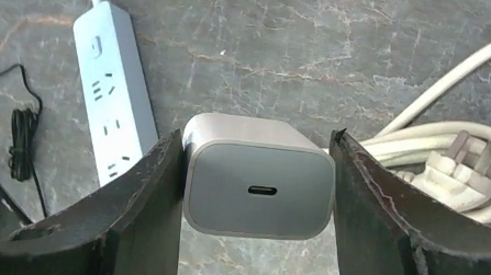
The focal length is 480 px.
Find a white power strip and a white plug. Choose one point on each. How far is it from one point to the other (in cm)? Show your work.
White power strip: pixel (123, 134), depth: about 34.9 cm
White plug: pixel (460, 185), depth: about 22.9 cm
Gap across the image: about 19.9 cm
Depth gap = 34.9 - 22.9 = 12.0 cm
Straight-line distance = sqrt(gap across the image^2 + depth gap^2) = sqrt(19.9^2 + 12.0^2) = 23.2 cm
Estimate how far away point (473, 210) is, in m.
0.237
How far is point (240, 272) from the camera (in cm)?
31.2
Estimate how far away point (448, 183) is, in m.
0.232
